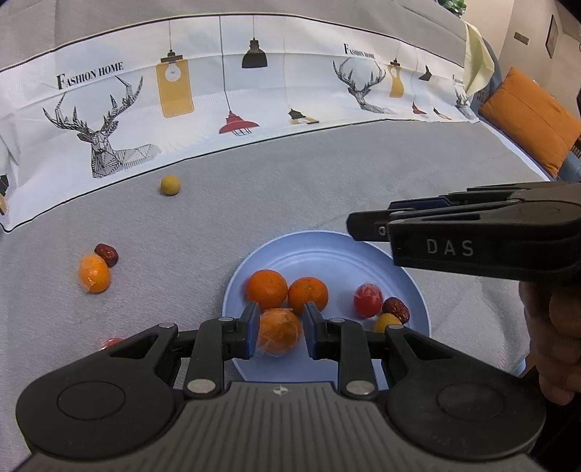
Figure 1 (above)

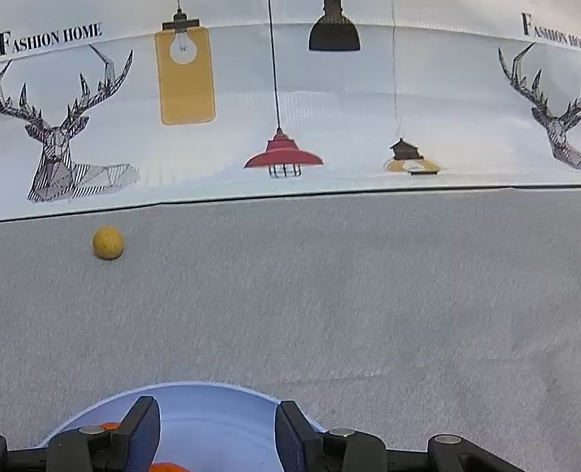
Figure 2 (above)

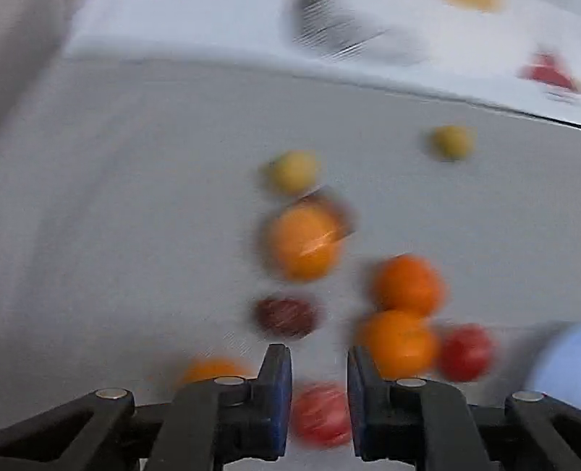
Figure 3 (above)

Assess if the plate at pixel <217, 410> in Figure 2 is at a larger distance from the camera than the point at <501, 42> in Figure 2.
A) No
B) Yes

A)

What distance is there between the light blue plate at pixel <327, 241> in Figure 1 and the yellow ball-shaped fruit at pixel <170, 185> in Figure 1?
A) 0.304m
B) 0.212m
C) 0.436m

B)

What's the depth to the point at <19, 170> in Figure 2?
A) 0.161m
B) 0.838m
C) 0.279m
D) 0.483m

D)

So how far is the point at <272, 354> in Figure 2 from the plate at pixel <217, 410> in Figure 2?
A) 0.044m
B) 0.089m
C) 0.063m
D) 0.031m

C)

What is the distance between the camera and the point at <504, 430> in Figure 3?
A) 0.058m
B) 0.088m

B)

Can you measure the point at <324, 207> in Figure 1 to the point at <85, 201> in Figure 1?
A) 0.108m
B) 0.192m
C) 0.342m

C)

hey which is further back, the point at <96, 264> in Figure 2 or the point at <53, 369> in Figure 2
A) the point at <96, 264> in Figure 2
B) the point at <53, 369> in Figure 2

A)

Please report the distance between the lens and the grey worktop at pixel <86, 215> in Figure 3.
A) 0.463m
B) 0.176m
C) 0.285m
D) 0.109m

C)

